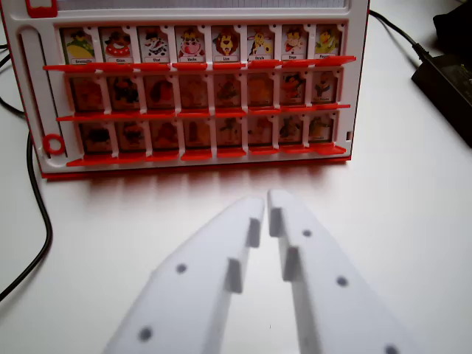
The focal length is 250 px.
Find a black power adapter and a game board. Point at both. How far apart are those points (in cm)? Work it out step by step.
Black power adapter: pixel (446, 81), depth ≈ 30.3 cm
Game board: pixel (346, 88), depth ≈ 24.7 cm
Difference across the image ≈ 14.6 cm
Depth difference = 30.3 - 24.7 = 5.6 cm
Total distance = sqrt(difference across the image^2 + depth difference^2) = sqrt(14.6^2 + 5.6^2) = 15.6 cm
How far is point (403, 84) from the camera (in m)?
0.34
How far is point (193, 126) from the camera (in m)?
0.25
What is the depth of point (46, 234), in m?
0.22
